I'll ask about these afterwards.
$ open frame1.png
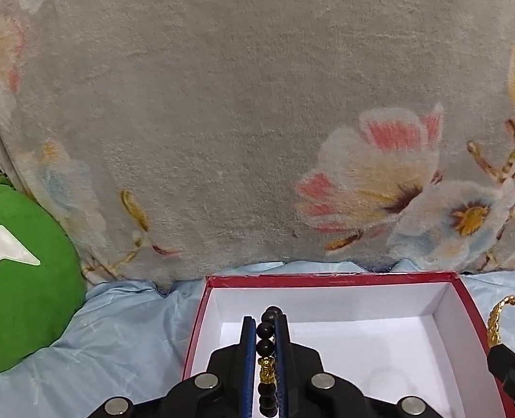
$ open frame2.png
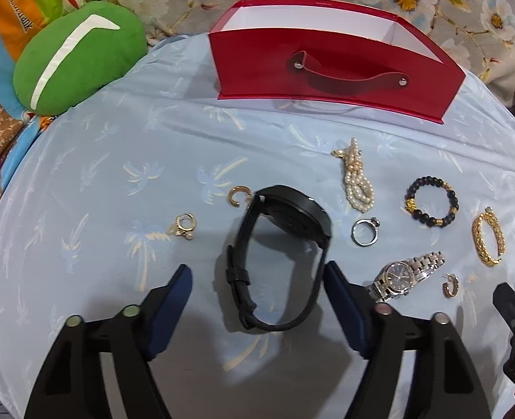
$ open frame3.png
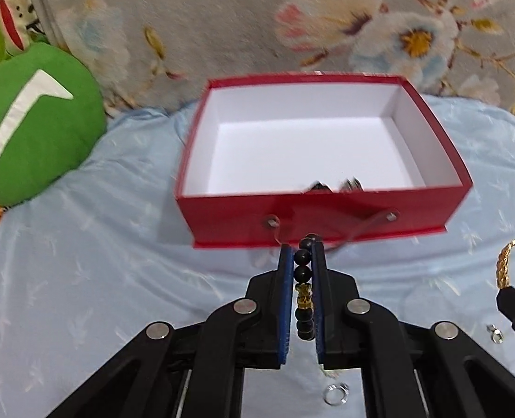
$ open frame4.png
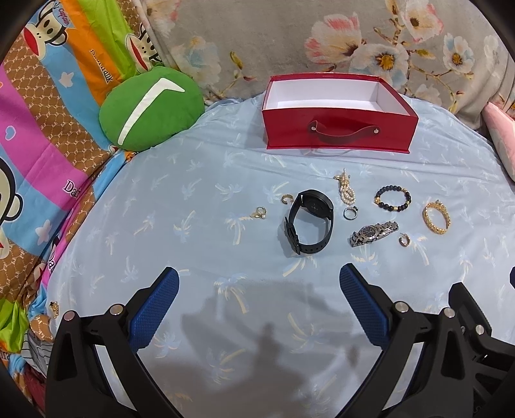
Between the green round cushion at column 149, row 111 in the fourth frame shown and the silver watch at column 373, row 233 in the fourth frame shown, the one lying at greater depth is the green round cushion.
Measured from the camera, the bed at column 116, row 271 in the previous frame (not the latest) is 0.32 m away.
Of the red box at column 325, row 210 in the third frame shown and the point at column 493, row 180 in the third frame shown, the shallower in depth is the red box at column 325, row 210 in the third frame shown.
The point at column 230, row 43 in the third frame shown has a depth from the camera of 0.44 m.
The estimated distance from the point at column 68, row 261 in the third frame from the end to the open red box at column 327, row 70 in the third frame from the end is 0.33 m.
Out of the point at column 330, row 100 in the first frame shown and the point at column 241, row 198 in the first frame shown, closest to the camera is the point at column 330, row 100 in the first frame shown.
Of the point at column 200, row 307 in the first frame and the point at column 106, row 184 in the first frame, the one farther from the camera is the point at column 106, row 184 in the first frame.
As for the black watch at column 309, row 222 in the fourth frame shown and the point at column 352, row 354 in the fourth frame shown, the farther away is the black watch at column 309, row 222 in the fourth frame shown.
